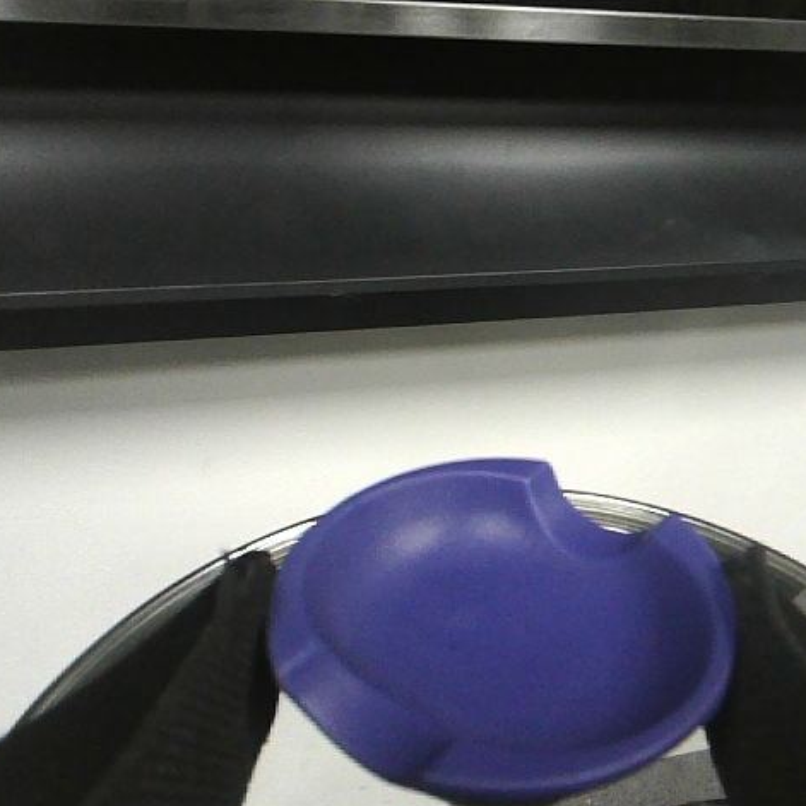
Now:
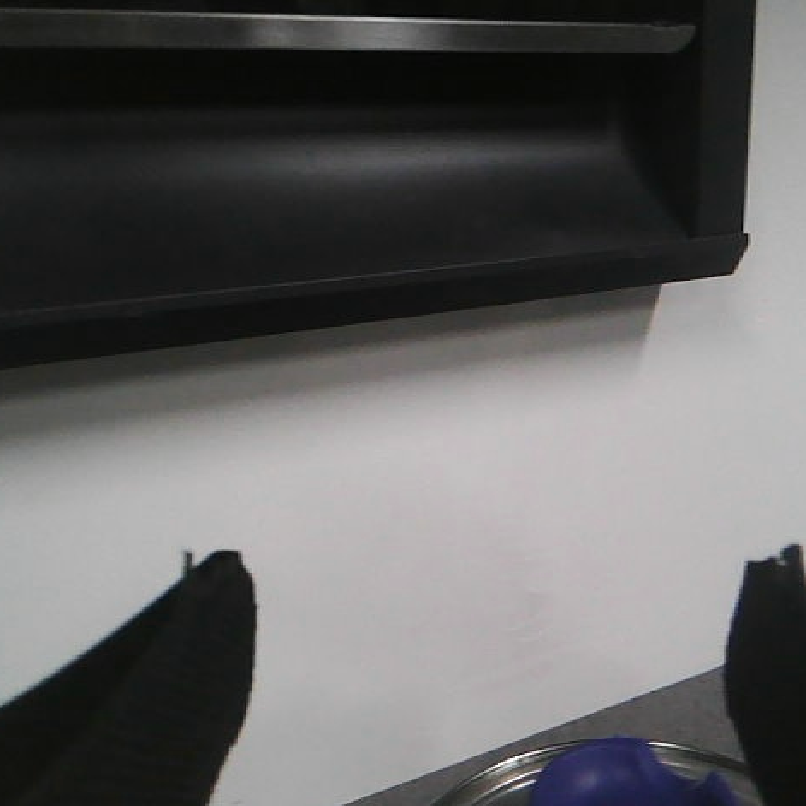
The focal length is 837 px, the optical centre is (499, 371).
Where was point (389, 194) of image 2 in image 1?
[581, 190]
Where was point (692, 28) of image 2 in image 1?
out of view
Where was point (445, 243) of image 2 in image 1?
[634, 243]
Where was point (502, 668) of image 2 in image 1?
hidden
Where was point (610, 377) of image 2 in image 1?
[783, 392]
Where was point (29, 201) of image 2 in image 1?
[249, 180]
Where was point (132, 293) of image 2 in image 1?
[335, 275]
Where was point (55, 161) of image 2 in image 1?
[274, 143]
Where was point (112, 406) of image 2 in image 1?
[298, 381]
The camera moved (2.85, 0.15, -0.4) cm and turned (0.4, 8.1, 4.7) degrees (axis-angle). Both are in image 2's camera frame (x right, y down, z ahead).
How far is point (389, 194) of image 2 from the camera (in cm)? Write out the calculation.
Match in image 1: (581, 190)
Lens distortion: small
With the camera's turn undone = (581, 190) rotated by (-0.4, -8.1, -4.7) degrees = (448, 195)
Disparity in x = 448 - 389 = 59 px
Pixels from centre = 448 - 499 = -51 px
Depth = (focal length · move right - pixels from centre · move ahead) / disparity = (837 · 2.85 - (-51) · (-0.4)) / 59 = (2385.45 - 20.4) / 59 = 2365.05 / 59 = 40.1 cm
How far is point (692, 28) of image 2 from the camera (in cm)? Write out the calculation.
Match in image 1: out of view, so can't triangulate
Estimated depth ≈ 43.0 cm
